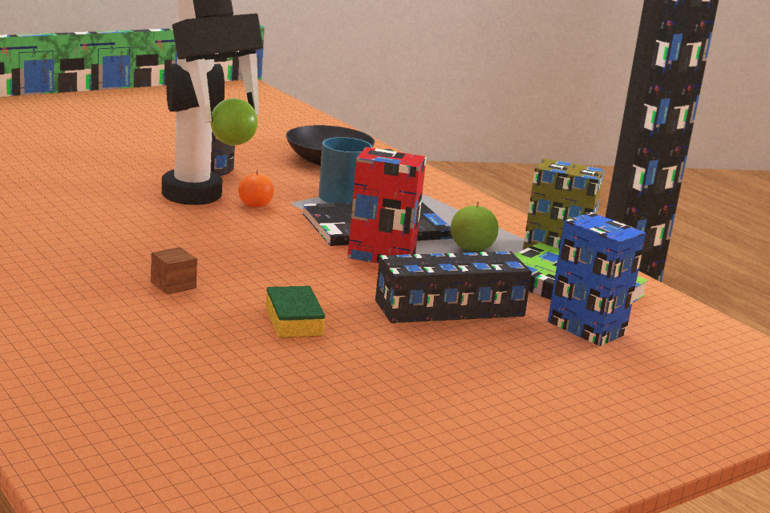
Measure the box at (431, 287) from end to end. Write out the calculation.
Real span: about 22.6 cm
Edges: (376, 289), (530, 284)
Apparent span = sqrt((530 - 376)^2 + (289 - 284)^2) = 154 px
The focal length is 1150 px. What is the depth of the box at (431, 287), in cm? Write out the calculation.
Depth = focal length * real span / apparent span = 1150 * 22.6 / 154 = 168.8 cm
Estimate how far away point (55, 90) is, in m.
2.581
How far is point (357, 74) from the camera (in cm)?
468.2
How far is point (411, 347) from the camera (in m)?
1.578
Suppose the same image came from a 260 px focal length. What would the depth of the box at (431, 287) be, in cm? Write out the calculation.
Depth = focal length * real span / apparent span = 260 * 22.6 / 154 = 38.2 cm
